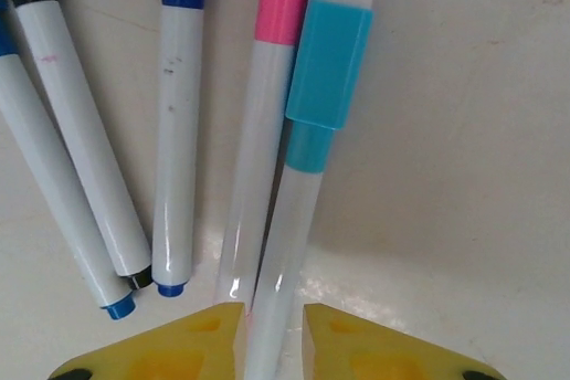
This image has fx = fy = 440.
Input: What left-right and up-down translation of the end effector aligns it with the cyan cap @ (x=328, y=63), leaving depth alone?
Output: 0 inches to the right and 2 inches up
